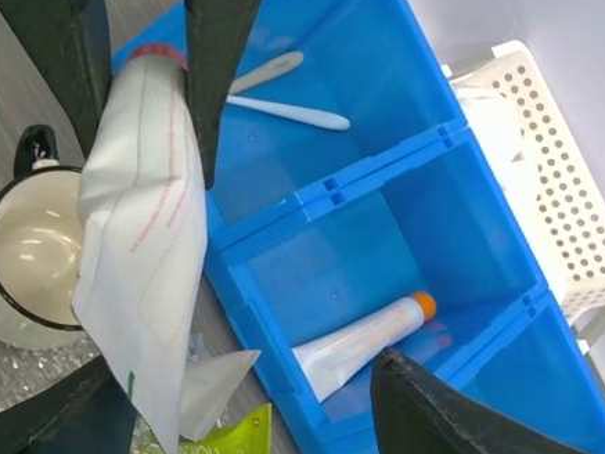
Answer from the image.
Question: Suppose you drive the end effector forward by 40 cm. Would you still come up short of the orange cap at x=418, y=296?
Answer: No.

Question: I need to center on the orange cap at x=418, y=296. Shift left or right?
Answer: Right.

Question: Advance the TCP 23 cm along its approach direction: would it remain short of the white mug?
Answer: No.

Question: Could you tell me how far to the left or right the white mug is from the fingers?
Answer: 13.9 cm left.

